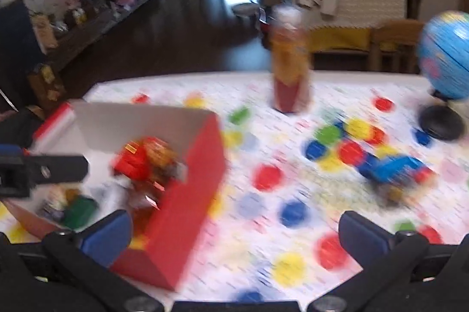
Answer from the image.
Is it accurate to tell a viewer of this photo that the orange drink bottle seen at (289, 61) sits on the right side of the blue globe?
no
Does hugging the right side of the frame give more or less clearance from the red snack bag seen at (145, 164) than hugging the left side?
more
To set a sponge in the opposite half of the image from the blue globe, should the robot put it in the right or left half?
left
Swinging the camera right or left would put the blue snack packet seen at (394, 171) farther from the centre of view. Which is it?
left
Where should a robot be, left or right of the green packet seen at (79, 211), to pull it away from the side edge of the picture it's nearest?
right
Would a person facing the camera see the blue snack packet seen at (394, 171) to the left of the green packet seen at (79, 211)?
yes
